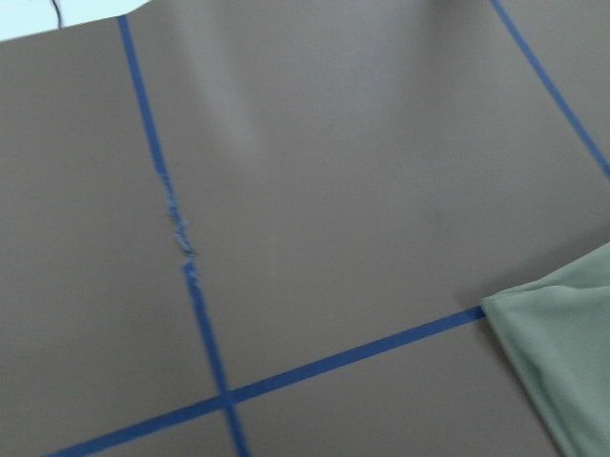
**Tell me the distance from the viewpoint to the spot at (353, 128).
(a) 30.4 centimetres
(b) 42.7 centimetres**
(b)

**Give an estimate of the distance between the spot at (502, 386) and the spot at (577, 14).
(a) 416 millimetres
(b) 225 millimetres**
(a)

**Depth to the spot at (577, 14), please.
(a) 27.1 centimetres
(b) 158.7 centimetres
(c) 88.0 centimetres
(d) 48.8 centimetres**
(d)

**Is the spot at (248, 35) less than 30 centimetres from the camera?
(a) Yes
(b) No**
(b)

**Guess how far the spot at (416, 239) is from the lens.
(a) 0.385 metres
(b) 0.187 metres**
(a)

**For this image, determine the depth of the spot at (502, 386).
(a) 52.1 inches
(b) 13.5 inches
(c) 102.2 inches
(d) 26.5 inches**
(b)

